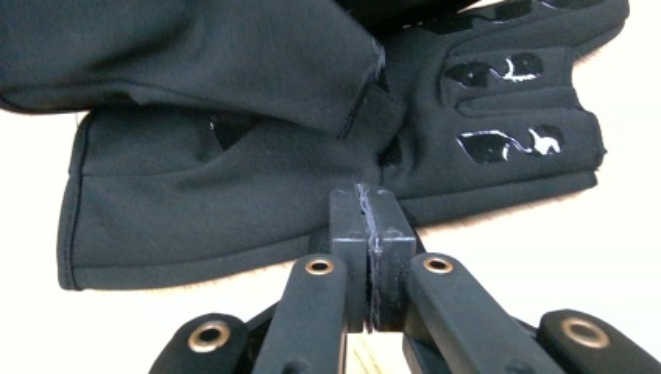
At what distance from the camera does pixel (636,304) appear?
0.104 m.
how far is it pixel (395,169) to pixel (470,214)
0.029 m.
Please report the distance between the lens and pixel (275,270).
0.110 m.
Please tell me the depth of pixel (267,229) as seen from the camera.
0.109 m.
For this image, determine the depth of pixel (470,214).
0.109 m.
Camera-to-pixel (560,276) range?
0.110 m.
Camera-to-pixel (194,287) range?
0.110 m.
